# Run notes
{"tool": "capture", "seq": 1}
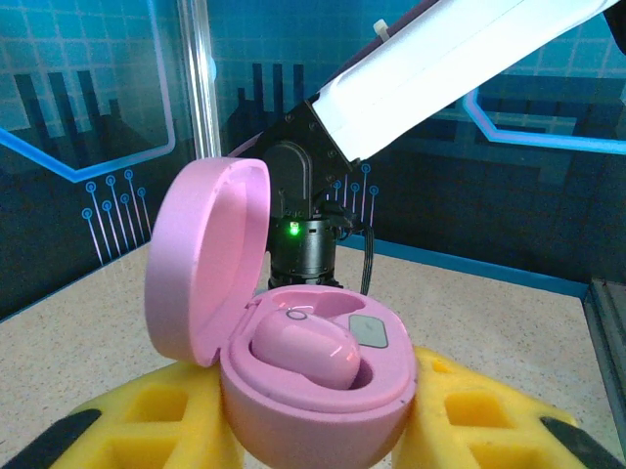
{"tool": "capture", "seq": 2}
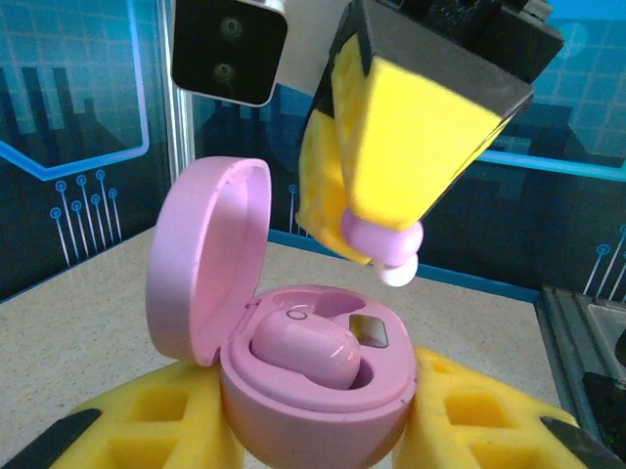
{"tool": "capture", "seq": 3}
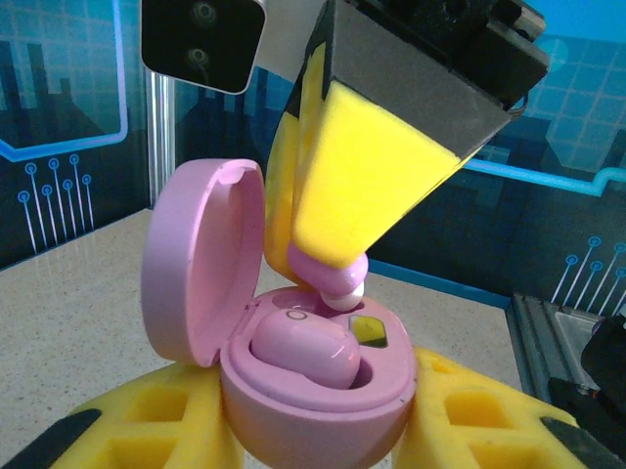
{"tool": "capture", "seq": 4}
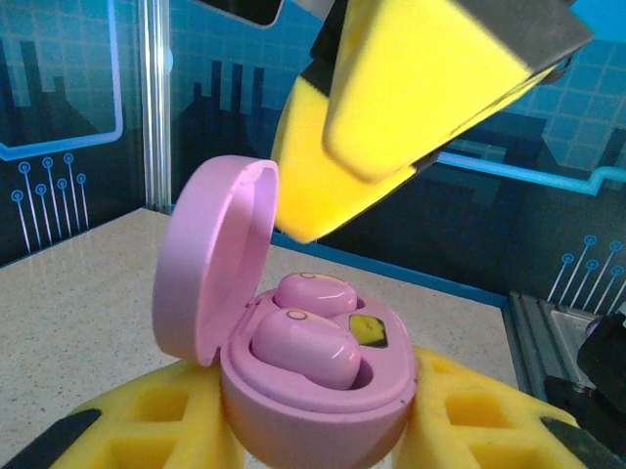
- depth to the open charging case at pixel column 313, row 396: 6.0 centimetres
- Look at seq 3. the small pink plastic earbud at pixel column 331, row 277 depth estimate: 8.9 centimetres
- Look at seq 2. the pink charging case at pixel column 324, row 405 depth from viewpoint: 5.9 centimetres
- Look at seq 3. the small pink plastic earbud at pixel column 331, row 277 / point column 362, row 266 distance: 0.9 centimetres
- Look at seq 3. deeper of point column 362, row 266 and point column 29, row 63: point column 29, row 63
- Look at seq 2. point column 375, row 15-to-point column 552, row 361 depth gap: 39.0 centimetres
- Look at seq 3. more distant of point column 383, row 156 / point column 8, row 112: point column 8, row 112
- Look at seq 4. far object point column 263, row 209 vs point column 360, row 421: point column 263, row 209
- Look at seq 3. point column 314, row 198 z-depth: 8.4 centimetres
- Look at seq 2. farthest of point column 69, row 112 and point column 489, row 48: point column 69, row 112
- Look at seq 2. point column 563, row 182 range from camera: 58.0 centimetres
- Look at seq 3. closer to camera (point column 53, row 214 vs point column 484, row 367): point column 484, row 367
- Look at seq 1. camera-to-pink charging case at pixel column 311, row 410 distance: 6.0 centimetres
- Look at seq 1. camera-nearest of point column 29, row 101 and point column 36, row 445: point column 36, row 445
